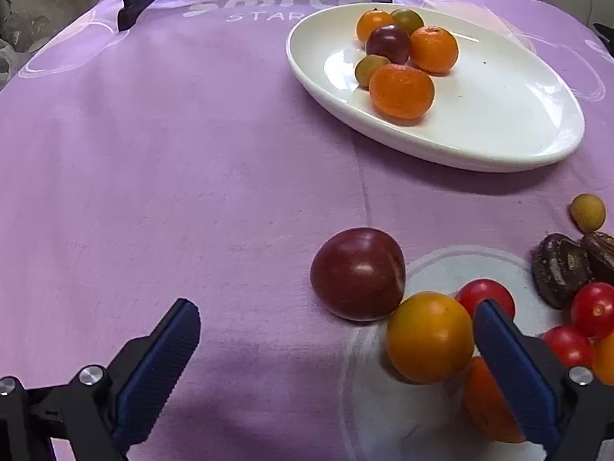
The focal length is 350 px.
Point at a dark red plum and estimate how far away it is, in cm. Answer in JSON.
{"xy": [358, 274], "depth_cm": 13.4}
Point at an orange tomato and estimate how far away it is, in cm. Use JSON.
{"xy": [427, 336], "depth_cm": 12.2}
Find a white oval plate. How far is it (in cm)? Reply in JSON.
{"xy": [510, 130], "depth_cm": 24.7}
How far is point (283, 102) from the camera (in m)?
0.248
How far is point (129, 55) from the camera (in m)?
0.287
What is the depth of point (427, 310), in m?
0.128
